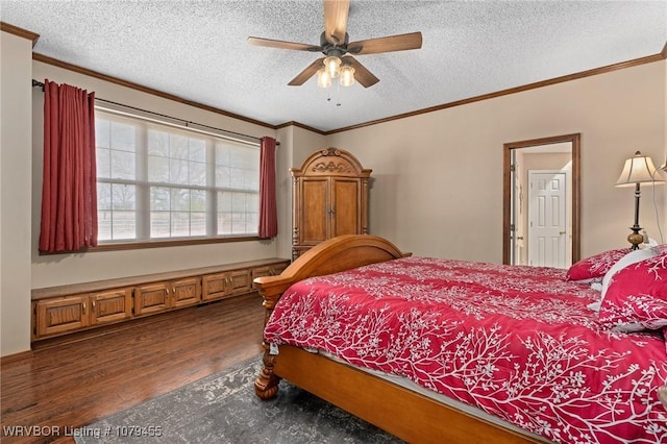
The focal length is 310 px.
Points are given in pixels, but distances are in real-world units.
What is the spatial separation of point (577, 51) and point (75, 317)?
17.4 feet

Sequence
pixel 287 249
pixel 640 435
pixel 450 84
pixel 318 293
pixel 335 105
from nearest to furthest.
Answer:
pixel 640 435, pixel 318 293, pixel 450 84, pixel 335 105, pixel 287 249

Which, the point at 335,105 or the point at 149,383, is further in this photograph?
the point at 335,105

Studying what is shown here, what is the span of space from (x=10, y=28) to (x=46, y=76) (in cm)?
58

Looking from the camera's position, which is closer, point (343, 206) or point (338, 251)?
point (338, 251)

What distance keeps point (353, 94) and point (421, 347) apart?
10.9 ft

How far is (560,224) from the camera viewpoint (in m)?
5.21

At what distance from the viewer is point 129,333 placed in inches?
126

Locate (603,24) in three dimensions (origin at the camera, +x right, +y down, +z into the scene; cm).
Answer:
(213, -156, 246)

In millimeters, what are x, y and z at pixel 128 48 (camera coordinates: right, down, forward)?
(-1868, -1583, 2844)

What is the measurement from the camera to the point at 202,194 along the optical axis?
4.40m

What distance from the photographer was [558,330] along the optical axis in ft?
3.85

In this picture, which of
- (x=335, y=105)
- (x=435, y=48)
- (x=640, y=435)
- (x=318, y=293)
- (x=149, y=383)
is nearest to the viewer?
(x=640, y=435)

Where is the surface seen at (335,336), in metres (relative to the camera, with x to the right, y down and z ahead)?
(0.01, 0.61, 1.68)

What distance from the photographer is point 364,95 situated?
3.93 metres

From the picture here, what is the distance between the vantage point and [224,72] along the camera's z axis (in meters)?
3.30

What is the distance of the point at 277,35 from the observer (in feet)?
8.70

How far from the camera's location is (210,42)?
2.72 m

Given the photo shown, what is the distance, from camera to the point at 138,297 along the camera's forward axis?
3.35 meters

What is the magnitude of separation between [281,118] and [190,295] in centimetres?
288

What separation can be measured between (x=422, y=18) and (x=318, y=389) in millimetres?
2702

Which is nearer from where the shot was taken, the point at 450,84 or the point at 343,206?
the point at 450,84

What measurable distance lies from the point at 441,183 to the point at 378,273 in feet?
8.18
